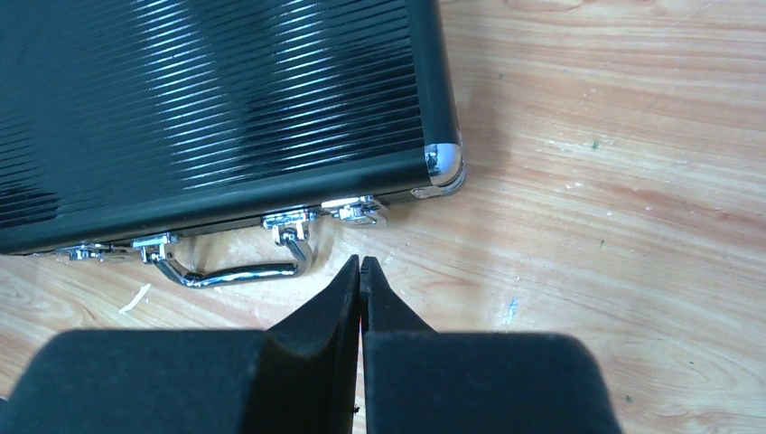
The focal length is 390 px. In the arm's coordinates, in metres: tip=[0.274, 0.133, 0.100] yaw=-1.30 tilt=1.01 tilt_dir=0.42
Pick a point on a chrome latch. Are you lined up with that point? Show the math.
Chrome latch: at (359, 212)
Where the gripper would land, going straight down: (405, 264)
Gap right in the image: about -0.016 m
Gap up in the image: about 0.026 m
Image right, in the arm's axes = (cos(yaw), sin(yaw)) = (cos(-1.30), sin(-1.30)) = (0.267, -0.964)
Image up, in the arm's axes = (-sin(yaw), cos(yaw)) = (0.964, 0.267)
Move = gap right * image right + gap up * image up = -0.016 * (0.267, -0.964) + 0.026 * (0.964, 0.267) = (0.021, 0.022) m
Goal = tip + move = (0.274, 0.133) + (0.021, 0.022) = (0.295, 0.155) m
Distance to move = sqrt(0.021^2 + 0.022^2) = 0.030 m
Lined up (within 0.02 m)? 0.030 >= 0.02, so no
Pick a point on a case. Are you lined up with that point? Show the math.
Case: at (206, 117)
Where the gripper would land, going straight down: (405, 264)
Gap right in the image: about -0.093 m
Gap up in the image: about 0.077 m
Image right, in the arm's axes = (cos(yaw), sin(yaw)) = (cos(-1.30), sin(-1.30)) = (0.267, -0.964)
Image up, in the arm's axes = (-sin(yaw), cos(yaw)) = (0.964, 0.267)
Move = gap right * image right + gap up * image up = -0.093 * (0.267, -0.964) + 0.077 * (0.964, 0.267) = (0.049, 0.110) m
Goal = tip + move = (0.274, 0.133) + (0.049, 0.110) = (0.323, 0.243) m
Distance to move = sqrt(0.049^2 + 0.110^2) = 0.120 m
Lined up (within 0.02 m)? 0.120 >= 0.02, so no
